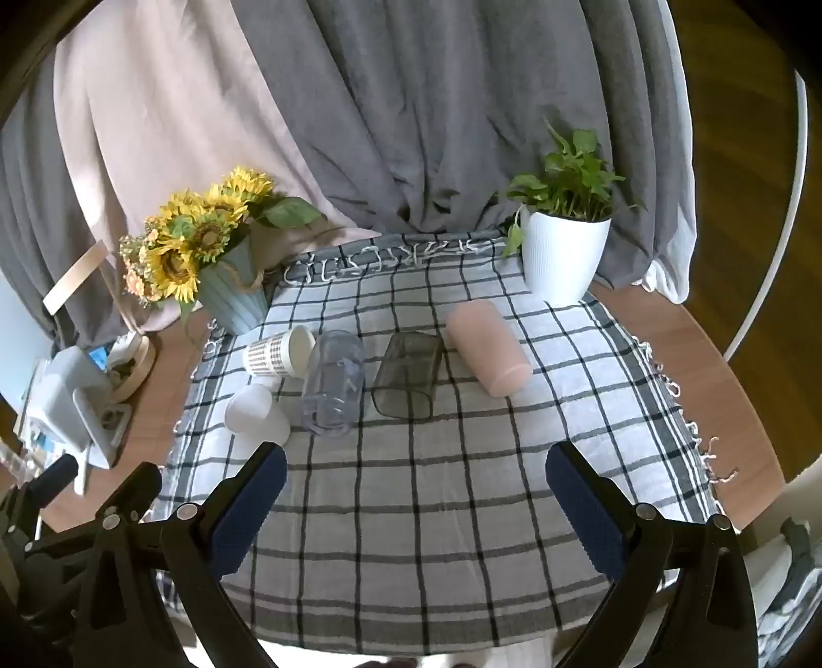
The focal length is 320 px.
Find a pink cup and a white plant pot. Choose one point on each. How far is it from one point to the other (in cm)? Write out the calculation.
Pink cup: at (478, 330), depth ≈ 36.0 cm
White plant pot: at (560, 249), depth ≈ 38.5 cm
Difference in the image plane ≈ 17.2 cm
Depth difference = 38.5 - 36.0 = 2.5 cm
Distance = √(difference in the image plane² + depth difference²) = √(17.2² + 2.5²) = 17.4 cm
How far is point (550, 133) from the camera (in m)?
0.386
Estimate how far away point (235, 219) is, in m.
0.355
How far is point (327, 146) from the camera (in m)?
0.425
